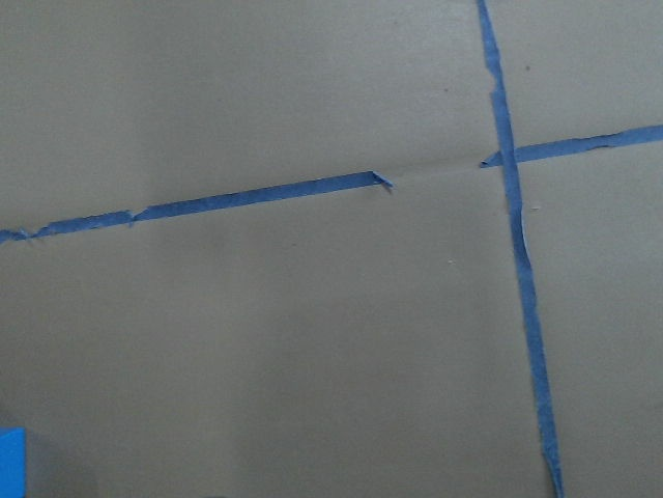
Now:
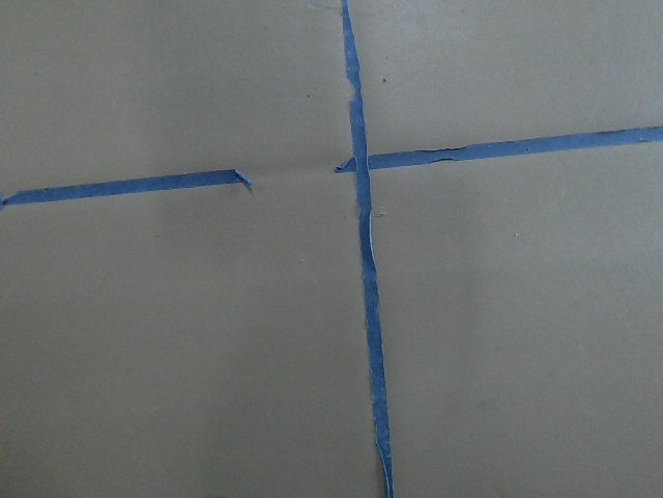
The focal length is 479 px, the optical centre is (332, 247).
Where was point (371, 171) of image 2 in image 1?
[519, 164]
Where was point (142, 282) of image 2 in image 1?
[282, 293]
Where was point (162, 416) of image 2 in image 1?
[311, 431]
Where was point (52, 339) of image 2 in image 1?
[192, 356]
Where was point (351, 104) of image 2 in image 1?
[493, 95]
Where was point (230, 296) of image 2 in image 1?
[375, 303]
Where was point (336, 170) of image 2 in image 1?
[481, 165]
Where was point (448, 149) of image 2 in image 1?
[602, 136]
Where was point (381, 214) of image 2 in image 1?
[534, 209]
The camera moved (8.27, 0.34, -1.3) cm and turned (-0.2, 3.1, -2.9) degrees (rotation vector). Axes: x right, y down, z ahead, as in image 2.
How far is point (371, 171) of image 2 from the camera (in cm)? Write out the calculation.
Same point in image 1: (519, 164)
Lens distortion: small
With the camera's turn undone = (519, 164) rotated by (0.2, -3.1, 2.9) degrees = (494, 173)
Shift in x = 494 − 371 = 123 px
Pixels from centre = 494 − 332 = 162 px
Depth = (focal length × move right − pixels from centre × move ahead) ÷ shift = (479 × 8.27 − 162 × (-1.3)) ÷ 123 = (3961.33 − (-210.6)) ÷ 123 = 4171.93 ÷ 123 = 33.9 cm
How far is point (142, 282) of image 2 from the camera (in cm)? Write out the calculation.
Same point in image 1: (282, 293)
Lens distortion: small
With the camera's turn undone = (282, 293) rotated by (0.2, -3.1, 2.9) degrees = (253, 288)
Shift in x = 253 − 142 = 111 px
Pixels from centre = 253 − 332 = -79 px
Depth = (focal length × move right − pixels from centre × move ahead) ÷ shift = (479 × 8.27 − (-79) × (-1.3)) ÷ 111 = (3961.33 − 102.7) ÷ 111 = 3858.63 ÷ 111 = 34.8 cm
